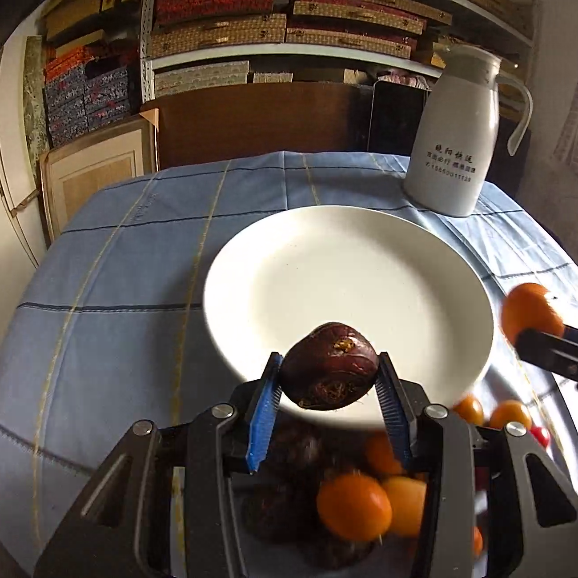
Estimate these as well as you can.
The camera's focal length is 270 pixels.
**Question:** Would it be false to say the white jug is to the left of the orange at 353,504 from the camera's view?
**Answer:** yes

**Question:** Scanning the image right to left, which of the white jug or the orange at 353,504 would the arm reach last?
**Answer:** the orange

**Question:** Suppose a leash fixed at the camera lets a toy go as far as the white jug at most. Could the toy get to the orange at 353,504?
**Answer:** yes

**Question:** In pixel coordinates with the origin at the top-left and y increasing downward, which has the smaller y value: the white jug or the orange at 353,504?
**Answer:** the white jug

**Question:** Moving at the same steady speed straight from the camera, which could the gripper reach first, the white jug or the dark wrinkled fruit at 328,370?
**Answer:** the dark wrinkled fruit

